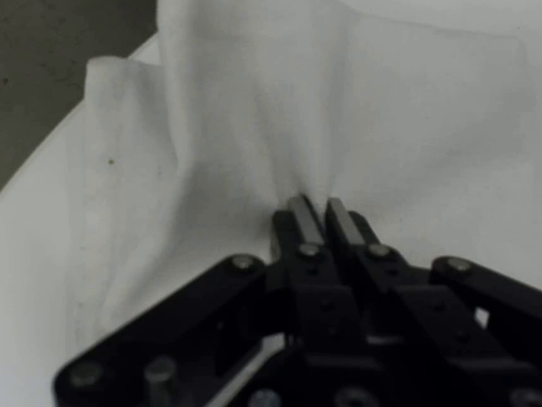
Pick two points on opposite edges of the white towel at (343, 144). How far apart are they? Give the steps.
Real size ≈ 17.5 cm
Edges: (85, 149), (530, 142)
Size in the image = √((530 − 85)² + (149 − 142)²) = 445 px
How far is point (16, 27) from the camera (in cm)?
98.5
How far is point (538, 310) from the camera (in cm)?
10.6
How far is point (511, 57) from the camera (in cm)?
18.2
